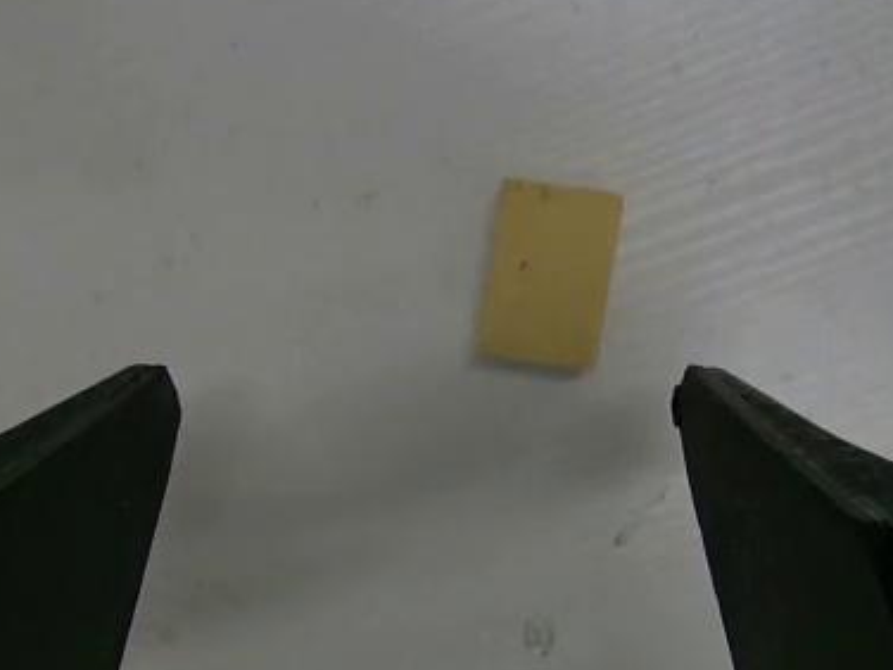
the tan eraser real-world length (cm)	3.2
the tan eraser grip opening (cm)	2.1
